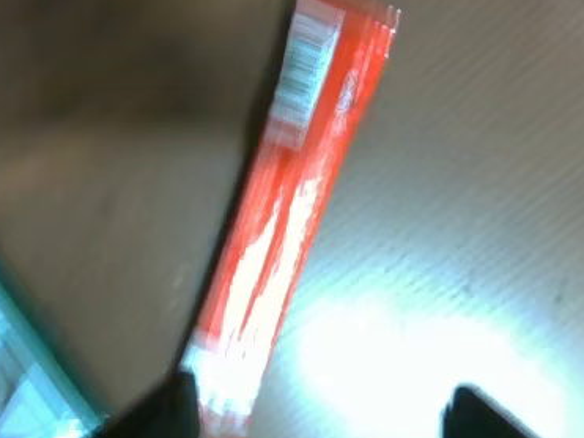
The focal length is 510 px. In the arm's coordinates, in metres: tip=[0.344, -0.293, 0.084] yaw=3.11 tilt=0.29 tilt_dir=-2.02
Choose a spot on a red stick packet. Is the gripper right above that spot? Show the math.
Red stick packet: pixel (342, 33)
Going straight down, the gripper lands at: (280, 281)
Gap right in the picture ≈ 0.019 m
Gap up in the picture ≈ 0.082 m
Picture right, in the arm's axes = (cos(yaw), sin(yaw)) = (cos(3.11), sin(3.11)) = (-1.000, 0.032)
Picture up, in the arm's axes = (-sin(yaw), cos(yaw)) = (-0.032, -1.000)
Move = gap right * picture right + gap up * picture up = 0.019 * (-1.000, 0.032) + 0.082 * (-0.032, -1.000) = (-0.022, -0.081) m
New position = tip + move = (0.344, -0.293) + (-0.022, -0.081) = (0.322, -0.374) m
Length of the move = sqrt((-0.022)^2 + (-0.081)^2) = 0.084 m
Lined up (within 0.02 m)? 0.084 >= 0.02, so no
